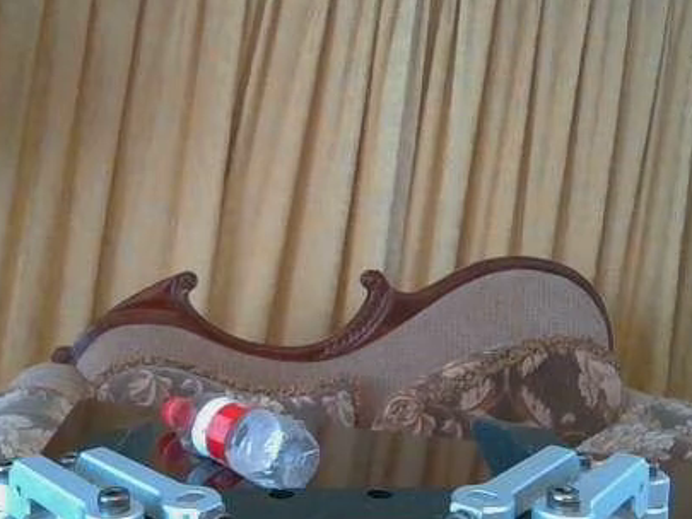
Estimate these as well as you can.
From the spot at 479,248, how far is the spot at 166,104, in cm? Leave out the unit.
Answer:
130.5
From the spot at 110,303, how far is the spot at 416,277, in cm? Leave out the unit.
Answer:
114.9
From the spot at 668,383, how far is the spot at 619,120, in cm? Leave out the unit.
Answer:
107.7
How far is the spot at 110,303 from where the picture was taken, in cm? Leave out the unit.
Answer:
236.9
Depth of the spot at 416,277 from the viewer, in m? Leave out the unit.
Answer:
2.625
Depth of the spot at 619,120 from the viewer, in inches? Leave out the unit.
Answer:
110.9
